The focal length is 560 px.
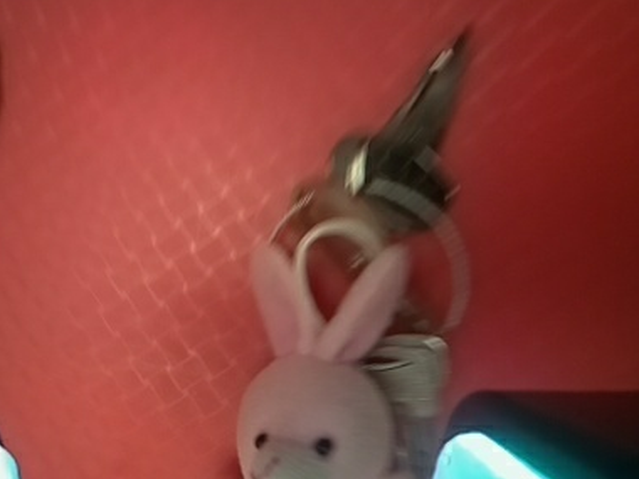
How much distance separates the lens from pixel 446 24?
161mm

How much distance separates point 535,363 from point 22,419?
15.1 cm

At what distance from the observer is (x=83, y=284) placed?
0.523 ft

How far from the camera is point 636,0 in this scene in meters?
0.161

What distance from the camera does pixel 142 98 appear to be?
160 mm

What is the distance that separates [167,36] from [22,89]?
4.9 cm

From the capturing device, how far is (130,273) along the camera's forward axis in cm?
15.9

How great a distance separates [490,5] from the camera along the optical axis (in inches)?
6.33

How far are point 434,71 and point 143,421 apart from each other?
0.130m

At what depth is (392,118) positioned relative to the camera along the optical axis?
156 mm

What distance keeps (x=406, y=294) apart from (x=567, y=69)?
0.246 ft

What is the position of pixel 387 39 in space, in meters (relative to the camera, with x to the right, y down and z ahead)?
(0.019, -0.056, 0.161)

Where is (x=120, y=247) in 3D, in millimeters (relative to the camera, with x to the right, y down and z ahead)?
(-59, 2, 160)

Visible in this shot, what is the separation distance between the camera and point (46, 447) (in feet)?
0.517

